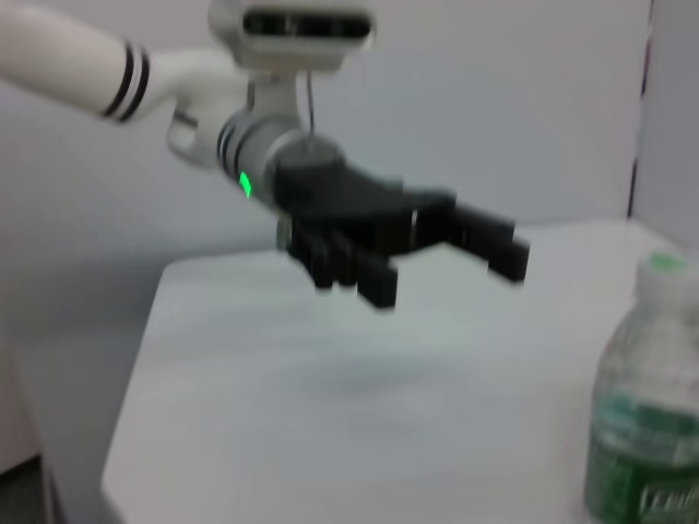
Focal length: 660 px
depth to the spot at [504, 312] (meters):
0.645
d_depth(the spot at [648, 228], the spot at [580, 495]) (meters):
0.422
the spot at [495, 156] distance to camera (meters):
0.828
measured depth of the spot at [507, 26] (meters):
0.764
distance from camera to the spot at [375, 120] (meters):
0.794
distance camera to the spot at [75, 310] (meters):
0.838
